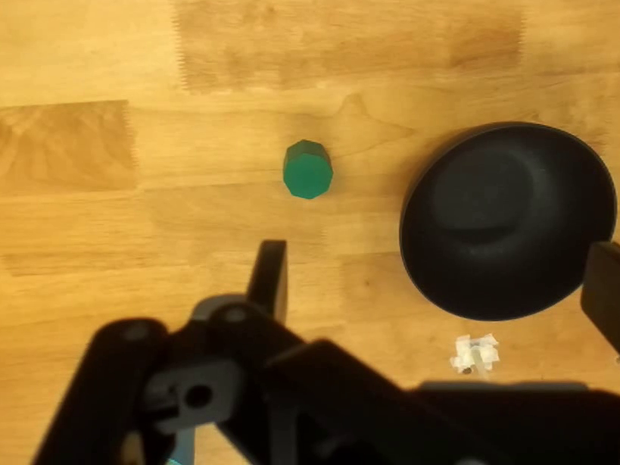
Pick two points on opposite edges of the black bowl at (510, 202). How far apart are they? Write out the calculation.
Actual span: about 17.1 cm
Edges: (446, 310), (563, 131)
Span in the image = sqrt((563 - 446)^2 + (310 - 131)^2) = 214 px
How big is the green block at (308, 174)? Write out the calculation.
Actual span: about 4.9 cm
Edges: (308, 140), (308, 198)
Span in the image = 198 - 140 = 58 px
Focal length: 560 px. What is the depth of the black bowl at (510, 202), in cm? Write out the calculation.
Depth = focal length * actual span / span in the image = 560 * 17.1 / 214 = 44.7 cm
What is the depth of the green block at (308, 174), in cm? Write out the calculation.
Depth = focal length * actual span / span in the image = 560 * 4.9 / 58 = 47.3 cm
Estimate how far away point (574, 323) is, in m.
0.553
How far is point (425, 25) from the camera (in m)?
0.433
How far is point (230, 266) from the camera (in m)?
0.508
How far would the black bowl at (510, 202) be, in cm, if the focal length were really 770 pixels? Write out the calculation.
Depth = focal length * actual span / span in the image = 770 * 17.1 / 214 = 61.5 cm
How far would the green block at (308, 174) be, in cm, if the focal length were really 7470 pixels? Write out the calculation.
Depth = focal length * actual span / span in the image = 7470 * 4.9 / 58 = 631.1 cm
